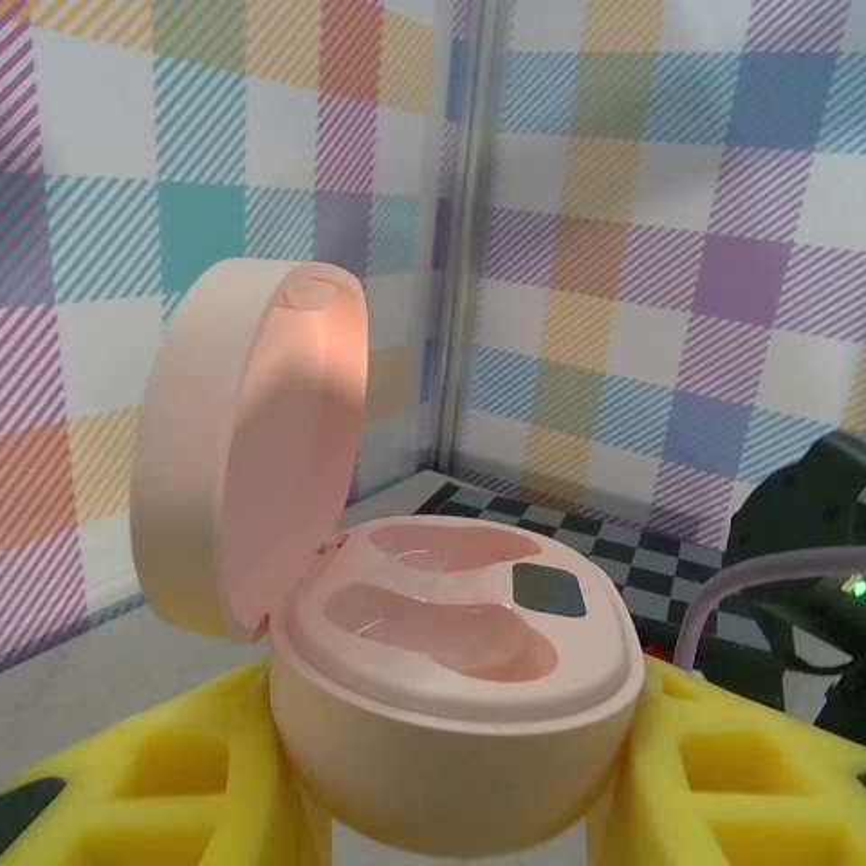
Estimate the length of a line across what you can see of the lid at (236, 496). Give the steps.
Real size ≈ 4.0 cm
Edge pixels: (213, 633), (278, 261)
Size in pixels = √((278 - 213)² + (633 - 261)²) = 378 px
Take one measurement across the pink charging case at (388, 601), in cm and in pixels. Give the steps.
Real size ≈ 6.0 cm
Edge pixels: (166, 339), (573, 820)
Size in pixels = √((573 - 166)² + (820 - 339)²) = 630 px
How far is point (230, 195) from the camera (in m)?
0.608
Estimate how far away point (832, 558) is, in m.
0.225
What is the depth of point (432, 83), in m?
0.798
